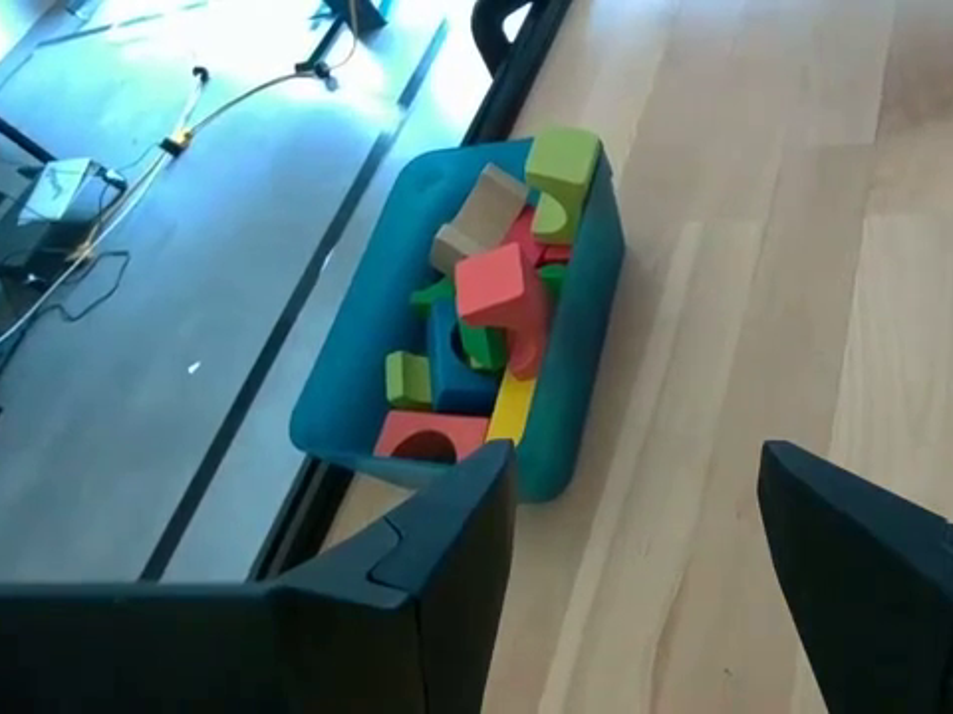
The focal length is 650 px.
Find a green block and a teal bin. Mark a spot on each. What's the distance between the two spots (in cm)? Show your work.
Green block: pixel (406, 365), depth ≈ 34.1 cm
Teal bin: pixel (380, 326), depth ≈ 34.7 cm
Difference across the image ≈ 2.6 cm
Depth difference = 34.7 - 34.1 = 0.6 cm
Distance = √(difference across the image² + depth difference²) = √(2.6² + 0.6²) = 2.7 cm
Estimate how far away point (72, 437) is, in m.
1.98
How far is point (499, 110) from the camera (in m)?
0.46
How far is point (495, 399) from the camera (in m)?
0.32
